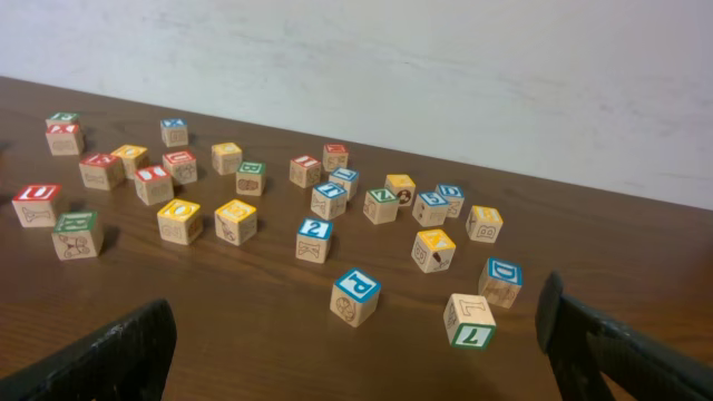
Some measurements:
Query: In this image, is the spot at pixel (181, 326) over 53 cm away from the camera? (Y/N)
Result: N.
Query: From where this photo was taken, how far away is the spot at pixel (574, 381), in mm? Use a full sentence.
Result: Measured from the camera, the spot at pixel (574, 381) is 83 mm away.
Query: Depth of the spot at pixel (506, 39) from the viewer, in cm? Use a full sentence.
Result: The depth of the spot at pixel (506, 39) is 51.8 cm.
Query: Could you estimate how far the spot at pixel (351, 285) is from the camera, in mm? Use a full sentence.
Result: In this image, the depth of the spot at pixel (351, 285) is roughly 297 mm.
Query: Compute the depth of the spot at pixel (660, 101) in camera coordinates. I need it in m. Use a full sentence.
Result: The camera is separated from the spot at pixel (660, 101) by 0.532 m.
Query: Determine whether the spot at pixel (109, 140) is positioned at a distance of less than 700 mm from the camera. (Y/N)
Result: Y.
